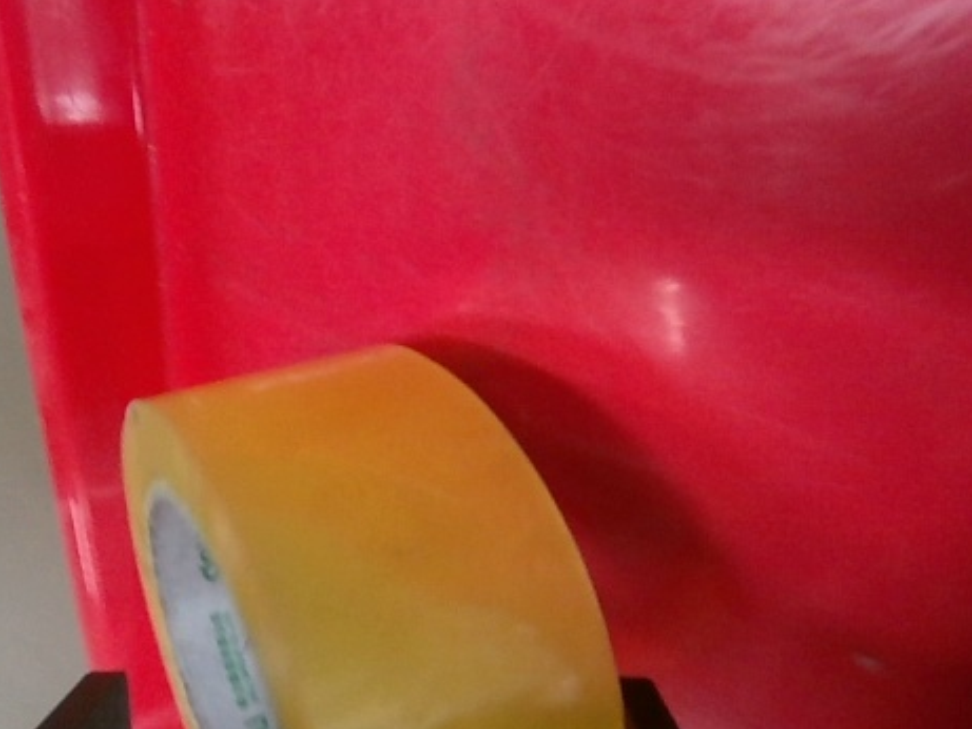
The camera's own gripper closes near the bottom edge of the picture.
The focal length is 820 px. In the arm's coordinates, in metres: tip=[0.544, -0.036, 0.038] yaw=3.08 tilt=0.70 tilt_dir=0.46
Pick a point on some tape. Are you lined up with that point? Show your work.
Tape: at (410, 609)
Going straight down, the gripper lands at: (479, 598)
Error right in the picture: about 0.026 m (measured parallel to the ground, though from here the point appears left of the landing spot)
Error up in the picture: about 0.050 m
Picture right, in the arm's axes = (cos(yaw), sin(yaw)) = (cos(3.08), sin(3.08)) = (-0.998, 0.062)
Picture up, in the arm's axes = (-sin(yaw), cos(yaw)) = (-0.062, -0.998)
Move = error right * picture right + error up * picture up = 0.026 * (-0.998, 0.062) + 0.050 * (-0.062, -0.998) = (-0.029, -0.048) m
Goal = tip + move = (0.544, -0.036) + (-0.029, -0.048) = (0.515, -0.084) m
Length of the move = sqrt((-0.029)^2 + (-0.048)^2) = 0.056 m
Lined up (within 0.02 m)? 0.056 >= 0.02, so no
